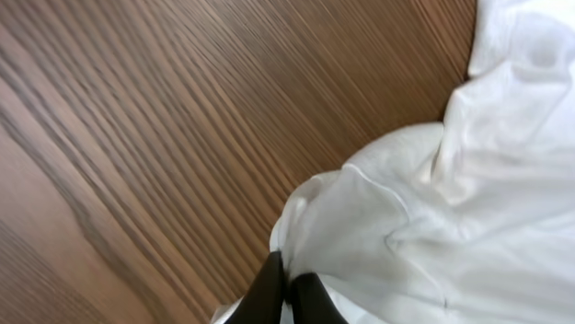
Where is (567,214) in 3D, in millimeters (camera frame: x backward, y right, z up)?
(-197, 188, -35)

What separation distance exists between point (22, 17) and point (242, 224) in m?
0.165

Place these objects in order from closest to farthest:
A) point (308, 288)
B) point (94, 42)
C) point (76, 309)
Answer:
point (308, 288) → point (94, 42) → point (76, 309)

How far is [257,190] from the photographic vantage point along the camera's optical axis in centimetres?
18.5

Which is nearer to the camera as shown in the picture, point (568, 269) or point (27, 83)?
point (27, 83)

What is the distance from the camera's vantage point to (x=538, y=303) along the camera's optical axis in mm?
207

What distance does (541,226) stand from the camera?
0.200 m

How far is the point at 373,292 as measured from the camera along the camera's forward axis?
0.616 feet

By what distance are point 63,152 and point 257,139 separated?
0.112 m

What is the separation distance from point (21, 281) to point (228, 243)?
0.126 m

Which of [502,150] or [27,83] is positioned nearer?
[27,83]

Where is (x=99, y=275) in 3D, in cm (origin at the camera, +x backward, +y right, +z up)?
(-18.5, -11.7, -7.1)

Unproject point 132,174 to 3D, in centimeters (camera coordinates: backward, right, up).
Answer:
(-17.7, -9.2, -0.7)

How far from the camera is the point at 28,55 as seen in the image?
16.3 centimetres

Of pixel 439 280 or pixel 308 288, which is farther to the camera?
pixel 439 280

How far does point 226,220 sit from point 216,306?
0.059m

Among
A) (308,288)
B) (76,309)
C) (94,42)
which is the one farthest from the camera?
(76,309)

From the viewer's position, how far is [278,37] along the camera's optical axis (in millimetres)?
173

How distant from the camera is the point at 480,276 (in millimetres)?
203

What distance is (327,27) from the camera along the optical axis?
0.175m

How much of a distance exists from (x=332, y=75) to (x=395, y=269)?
13.0 centimetres

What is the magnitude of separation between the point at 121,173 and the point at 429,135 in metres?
0.188

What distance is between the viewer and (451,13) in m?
0.180
